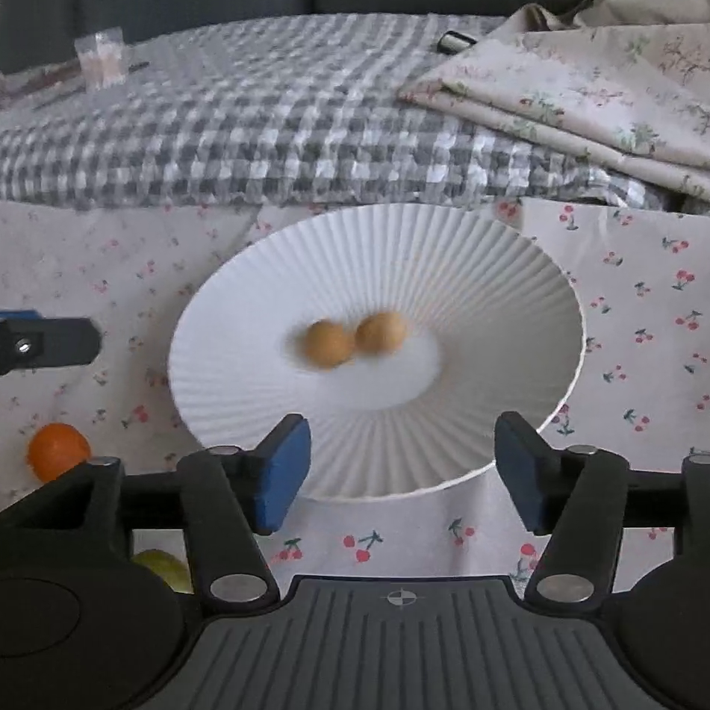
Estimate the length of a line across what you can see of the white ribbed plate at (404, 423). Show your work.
Physical size ≈ 20.9 cm
Opposite edges: (169, 379), (584, 325)
Size in the image = √((584 - 169)² + (379 - 325)²) = 418 px
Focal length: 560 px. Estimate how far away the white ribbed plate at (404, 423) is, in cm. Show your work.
Distance from the camera = focal length × physical size / size in the image = 560 × 20.9 / 418 = 28.0 cm
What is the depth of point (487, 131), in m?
0.433
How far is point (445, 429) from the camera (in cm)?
25.4
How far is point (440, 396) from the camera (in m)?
0.281
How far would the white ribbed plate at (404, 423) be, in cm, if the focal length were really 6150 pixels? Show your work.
Distance from the camera = focal length × physical size / size in the image = 6150 × 20.9 / 418 = 307.5 cm
